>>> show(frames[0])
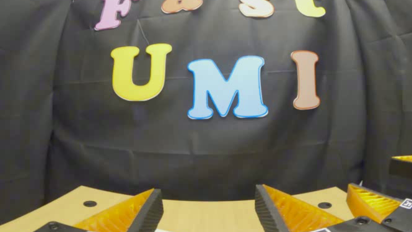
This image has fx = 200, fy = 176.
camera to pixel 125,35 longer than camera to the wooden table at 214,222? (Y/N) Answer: Y
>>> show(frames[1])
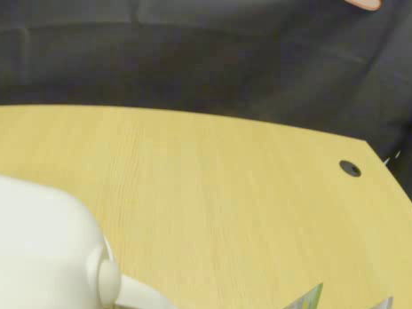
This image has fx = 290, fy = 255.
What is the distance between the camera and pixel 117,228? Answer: 37.7cm
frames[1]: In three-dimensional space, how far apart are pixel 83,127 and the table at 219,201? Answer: 34.5cm
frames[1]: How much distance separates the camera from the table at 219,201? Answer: 46.4cm
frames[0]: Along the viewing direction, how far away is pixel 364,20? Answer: 83.1cm
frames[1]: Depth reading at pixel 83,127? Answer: 57.4cm
